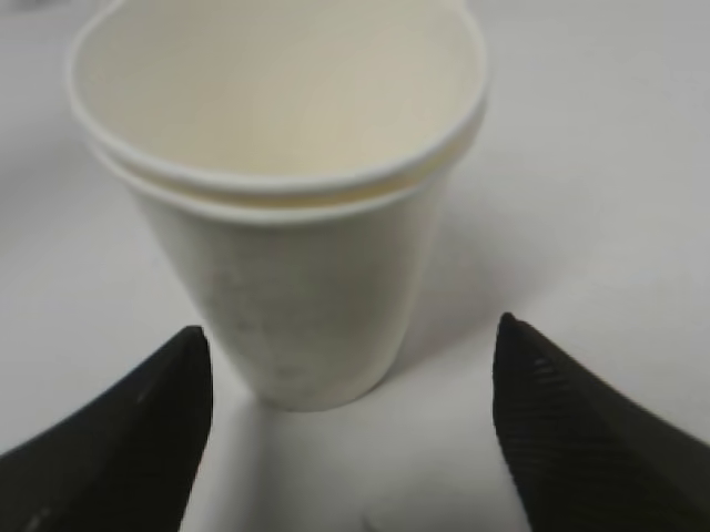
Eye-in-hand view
sensor-to-point x=636, y=422 distance: 8 centimeters
point x=530, y=45 z distance from camera: 27 centimeters
direct distance point x=503, y=74–point x=671, y=427: 21 centimeters
point x=503, y=74 depth from viewpoint: 25 centimeters
lens-to-point x=671, y=427 distance: 8 centimeters
camera-nearest of point x=354, y=483 and point x=501, y=303: point x=354, y=483
viewer distance to point x=109, y=454: 7 centimeters
